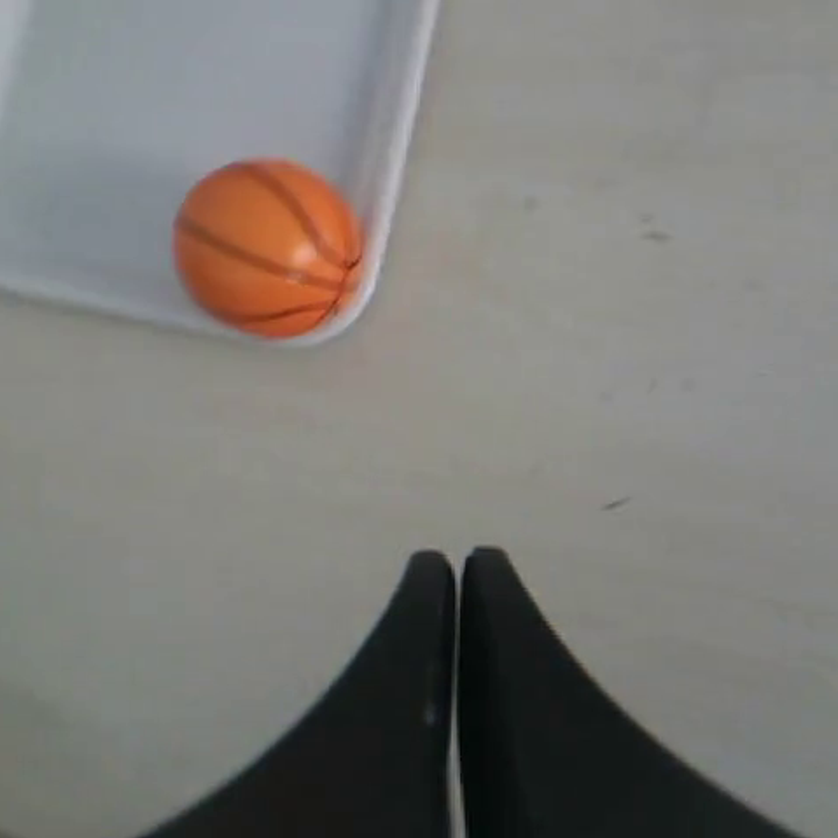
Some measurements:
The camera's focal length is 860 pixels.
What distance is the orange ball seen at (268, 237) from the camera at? 26.3 centimetres
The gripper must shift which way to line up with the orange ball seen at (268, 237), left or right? left
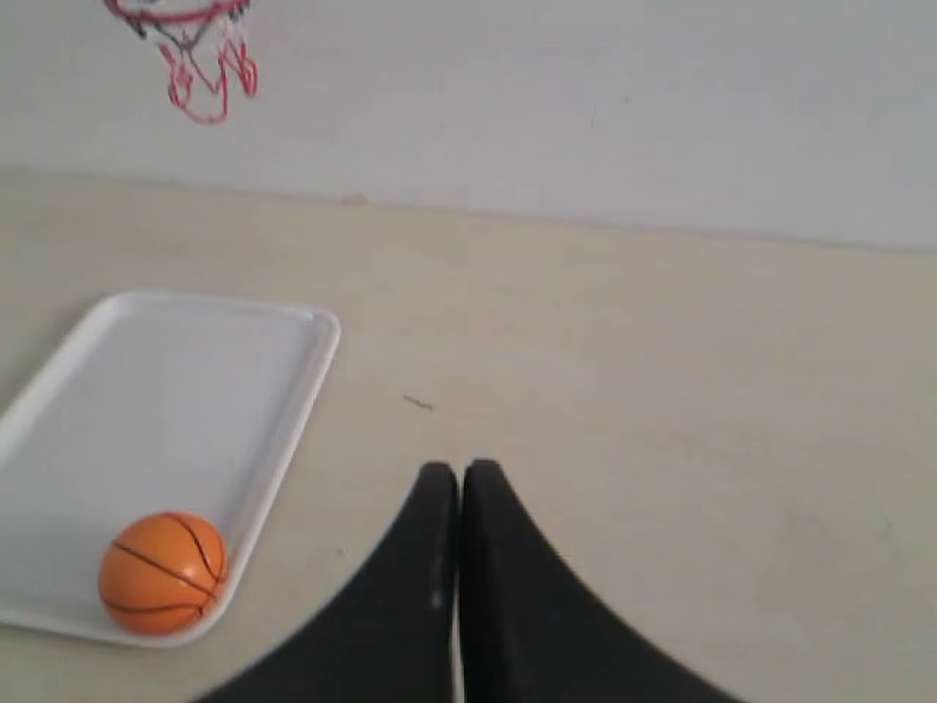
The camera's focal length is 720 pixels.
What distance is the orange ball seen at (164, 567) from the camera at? 34.8 centimetres
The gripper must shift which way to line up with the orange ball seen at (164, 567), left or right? left
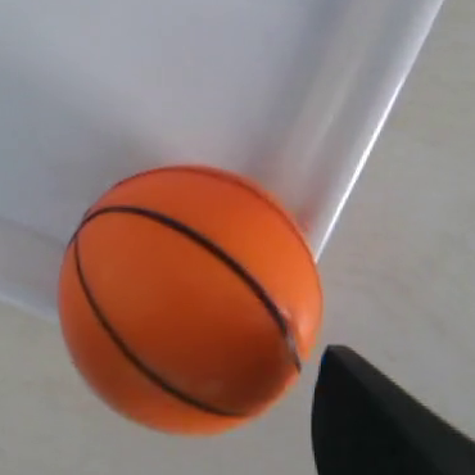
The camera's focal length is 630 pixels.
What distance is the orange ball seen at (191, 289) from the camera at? 12.2 centimetres
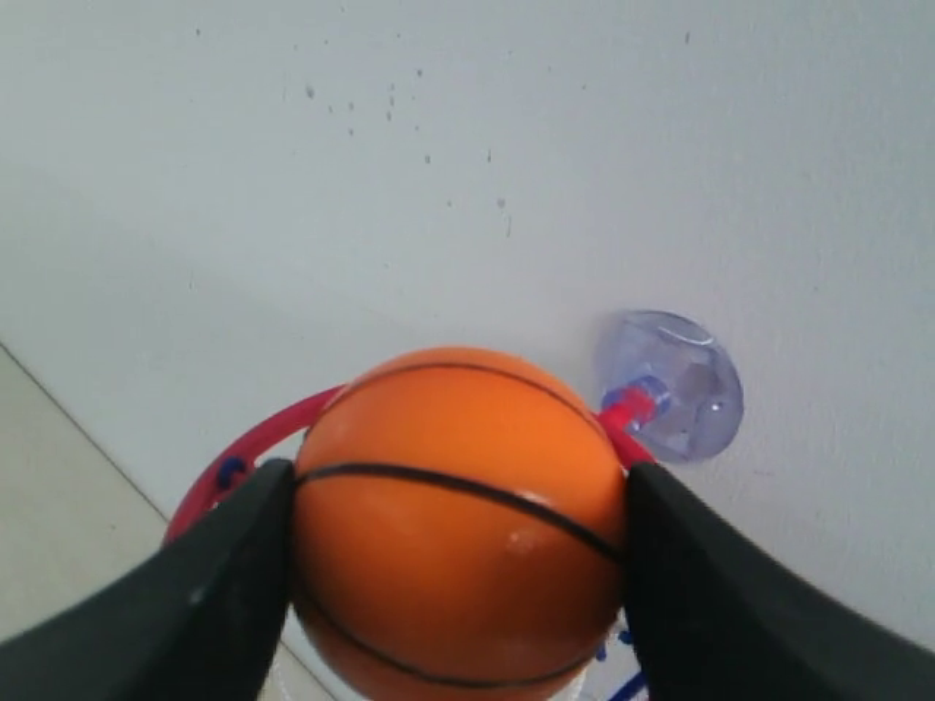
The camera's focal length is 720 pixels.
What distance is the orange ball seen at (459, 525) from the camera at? 9.4 centimetres
